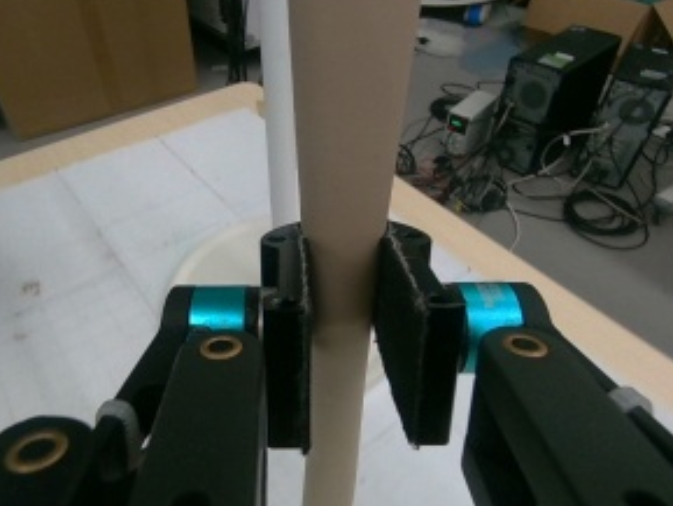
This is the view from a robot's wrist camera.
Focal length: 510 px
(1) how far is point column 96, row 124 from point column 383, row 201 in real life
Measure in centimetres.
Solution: 209.5
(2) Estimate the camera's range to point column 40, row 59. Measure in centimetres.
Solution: 166.3
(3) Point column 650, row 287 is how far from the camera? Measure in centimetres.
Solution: 140.7
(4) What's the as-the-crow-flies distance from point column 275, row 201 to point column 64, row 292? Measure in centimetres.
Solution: 22.7
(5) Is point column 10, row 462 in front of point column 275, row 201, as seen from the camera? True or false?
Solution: True
